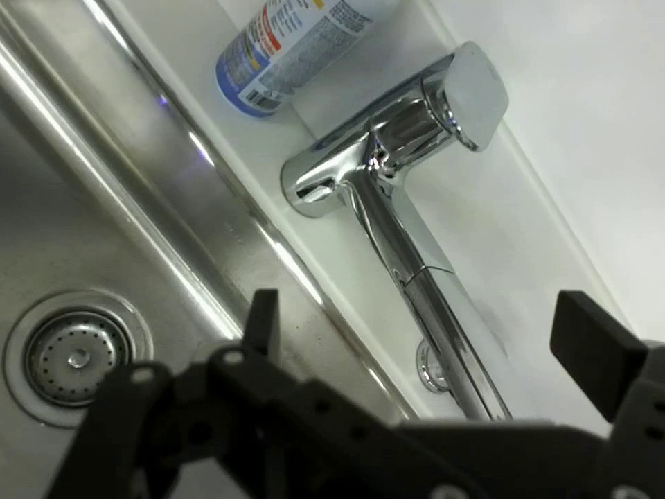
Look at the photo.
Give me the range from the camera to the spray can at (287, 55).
38 cm.
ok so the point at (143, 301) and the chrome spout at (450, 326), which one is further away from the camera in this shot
The point at (143, 301).
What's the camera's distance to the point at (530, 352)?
51 cm.
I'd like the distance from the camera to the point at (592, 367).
14 cm.
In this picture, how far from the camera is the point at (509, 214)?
44 cm.
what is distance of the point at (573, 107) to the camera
39 cm.
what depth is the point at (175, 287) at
47 cm.
